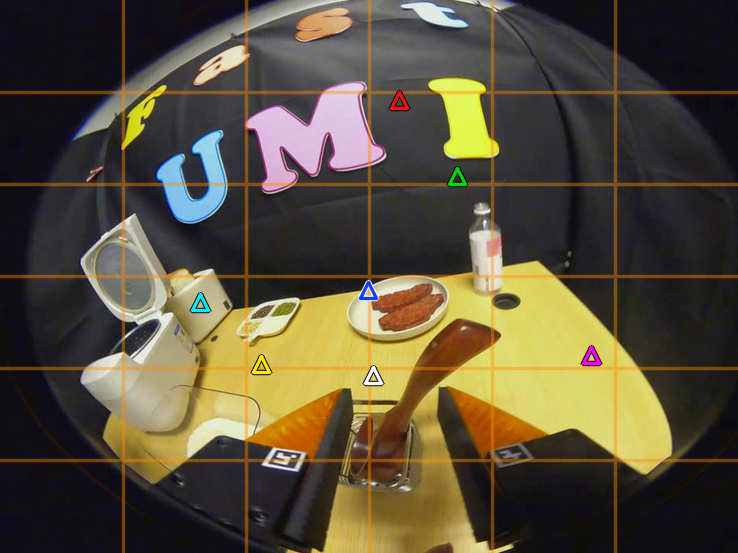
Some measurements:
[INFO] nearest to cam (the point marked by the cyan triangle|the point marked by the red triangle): point marked by the red triangle
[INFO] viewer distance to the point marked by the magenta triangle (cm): 21.2
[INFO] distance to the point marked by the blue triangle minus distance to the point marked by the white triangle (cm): 21.3
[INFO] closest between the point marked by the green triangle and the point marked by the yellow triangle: point marked by the yellow triangle
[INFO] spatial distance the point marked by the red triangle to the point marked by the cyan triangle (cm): 81.3
